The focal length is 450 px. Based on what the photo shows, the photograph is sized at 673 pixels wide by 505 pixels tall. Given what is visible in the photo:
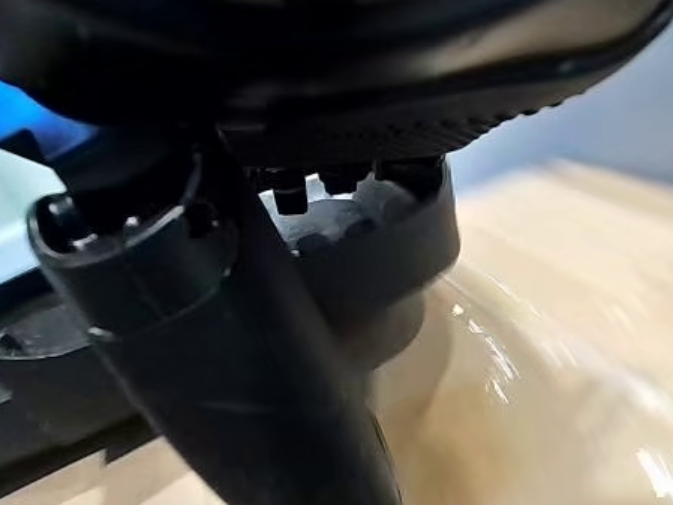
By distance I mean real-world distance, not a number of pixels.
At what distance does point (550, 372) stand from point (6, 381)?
6.58 inches

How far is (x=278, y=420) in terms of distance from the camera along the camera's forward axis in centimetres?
6.1

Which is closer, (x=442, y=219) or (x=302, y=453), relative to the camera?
(x=302, y=453)

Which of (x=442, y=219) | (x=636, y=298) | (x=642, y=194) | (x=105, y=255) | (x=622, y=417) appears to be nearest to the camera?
(x=105, y=255)

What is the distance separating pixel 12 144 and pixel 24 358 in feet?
0.318

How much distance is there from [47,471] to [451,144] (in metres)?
0.163

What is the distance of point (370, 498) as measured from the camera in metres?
0.071

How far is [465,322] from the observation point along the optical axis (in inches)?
6.63

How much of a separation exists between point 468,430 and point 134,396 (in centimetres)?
10.5

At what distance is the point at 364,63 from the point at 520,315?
140mm

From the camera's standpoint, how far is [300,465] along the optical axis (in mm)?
64

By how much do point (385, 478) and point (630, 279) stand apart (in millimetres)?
141

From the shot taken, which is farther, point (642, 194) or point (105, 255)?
point (642, 194)

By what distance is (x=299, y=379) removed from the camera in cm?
6.1

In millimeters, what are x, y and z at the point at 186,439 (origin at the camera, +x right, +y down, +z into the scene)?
(-21, 27, 61)

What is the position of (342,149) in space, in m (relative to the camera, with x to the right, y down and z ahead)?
(0.001, -0.015, 0.065)

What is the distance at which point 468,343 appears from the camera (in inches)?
6.26

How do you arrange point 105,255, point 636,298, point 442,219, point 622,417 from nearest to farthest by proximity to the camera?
1. point 105,255
2. point 442,219
3. point 622,417
4. point 636,298

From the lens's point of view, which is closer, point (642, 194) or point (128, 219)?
point (128, 219)

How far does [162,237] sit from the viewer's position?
51 millimetres

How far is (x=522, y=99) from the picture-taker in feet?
0.195

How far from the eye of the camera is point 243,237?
56mm

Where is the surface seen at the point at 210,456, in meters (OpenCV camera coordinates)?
(-0.018, 0.030, 0.062)
